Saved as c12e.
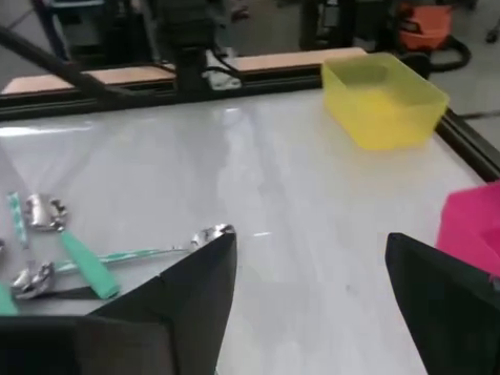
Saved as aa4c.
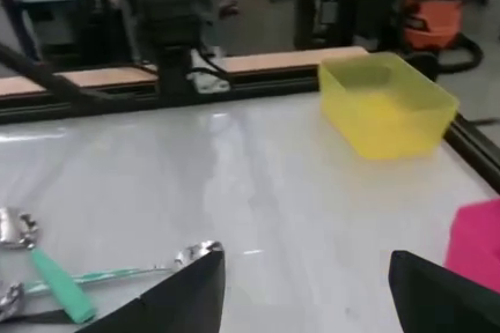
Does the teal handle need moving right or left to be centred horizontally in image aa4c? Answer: Right.
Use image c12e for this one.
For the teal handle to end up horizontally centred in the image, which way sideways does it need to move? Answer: Right.
